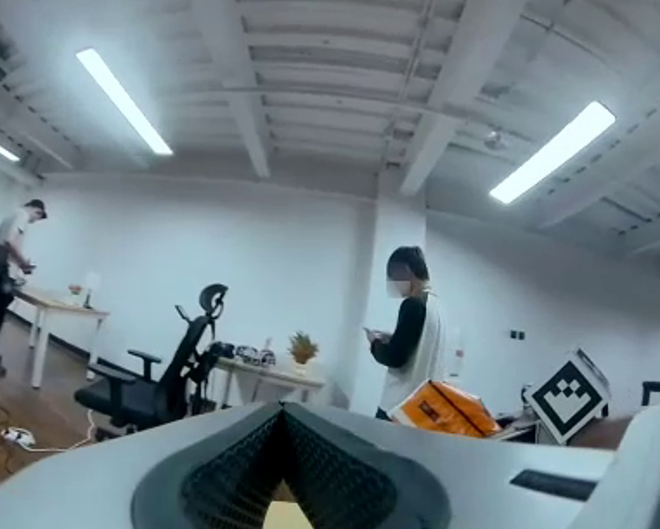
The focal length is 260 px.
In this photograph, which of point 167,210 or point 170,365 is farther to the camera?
point 167,210

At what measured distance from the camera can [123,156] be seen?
2784 mm

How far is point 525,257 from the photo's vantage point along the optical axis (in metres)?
2.765

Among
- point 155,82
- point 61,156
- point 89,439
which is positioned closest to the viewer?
point 89,439

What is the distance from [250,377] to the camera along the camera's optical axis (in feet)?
7.874

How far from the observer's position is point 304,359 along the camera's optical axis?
5.618ft

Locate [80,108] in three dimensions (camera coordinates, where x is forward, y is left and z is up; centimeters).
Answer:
(193.0, 284.7, 187.4)

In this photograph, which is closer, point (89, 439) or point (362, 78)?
point (89, 439)

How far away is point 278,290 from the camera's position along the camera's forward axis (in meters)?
2.571

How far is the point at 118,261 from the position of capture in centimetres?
252.6

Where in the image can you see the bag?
[447,410]

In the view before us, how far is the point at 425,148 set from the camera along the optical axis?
196.8 cm

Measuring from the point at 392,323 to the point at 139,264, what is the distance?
2.831 metres

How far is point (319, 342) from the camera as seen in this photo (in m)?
2.494

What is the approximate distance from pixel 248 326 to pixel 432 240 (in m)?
2.103

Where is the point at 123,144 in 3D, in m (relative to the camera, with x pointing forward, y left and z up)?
(2.280, 2.334, 1.409)

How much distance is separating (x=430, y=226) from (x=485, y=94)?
1399 mm

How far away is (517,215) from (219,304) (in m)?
3.285
